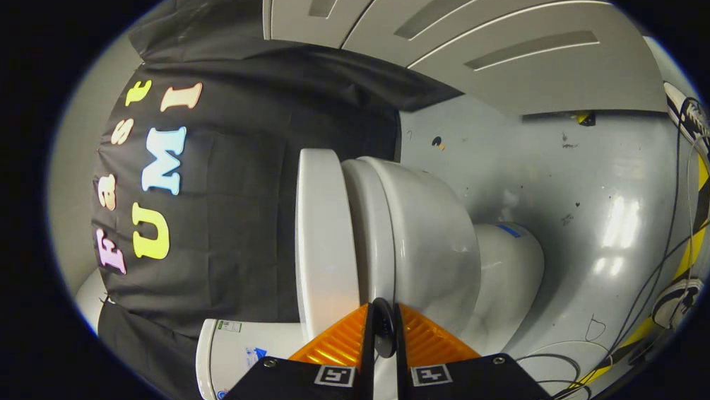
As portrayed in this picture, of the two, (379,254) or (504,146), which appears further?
(504,146)

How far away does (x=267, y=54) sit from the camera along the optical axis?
0.795 m

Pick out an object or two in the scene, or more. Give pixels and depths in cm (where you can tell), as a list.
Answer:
- black booth cloth (233,179): 95.3 cm
- tank (241,359): 31.5 cm
- bowl (429,243)
- seat (372,228)
- pedestal (512,263)

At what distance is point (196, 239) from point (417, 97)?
125.0 cm

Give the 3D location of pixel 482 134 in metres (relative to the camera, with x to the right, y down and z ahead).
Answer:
(0.337, -0.210, 0.537)

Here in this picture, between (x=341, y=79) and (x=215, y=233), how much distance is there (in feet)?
3.289

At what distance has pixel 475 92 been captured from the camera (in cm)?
34.5

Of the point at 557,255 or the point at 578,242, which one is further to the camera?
the point at 557,255

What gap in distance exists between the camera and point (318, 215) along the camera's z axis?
0.492 feet

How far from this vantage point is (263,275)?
0.968 meters

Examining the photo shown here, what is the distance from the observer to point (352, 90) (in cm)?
98.5

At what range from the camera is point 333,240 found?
0.468ft

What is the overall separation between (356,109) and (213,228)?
936 millimetres

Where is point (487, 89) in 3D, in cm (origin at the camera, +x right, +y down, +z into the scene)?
(22.3, -23.0, 31.5)

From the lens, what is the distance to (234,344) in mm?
355

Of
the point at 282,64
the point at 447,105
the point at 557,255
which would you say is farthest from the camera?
the point at 282,64

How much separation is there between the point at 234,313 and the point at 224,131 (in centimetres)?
101.3

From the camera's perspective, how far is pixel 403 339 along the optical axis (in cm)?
8.5
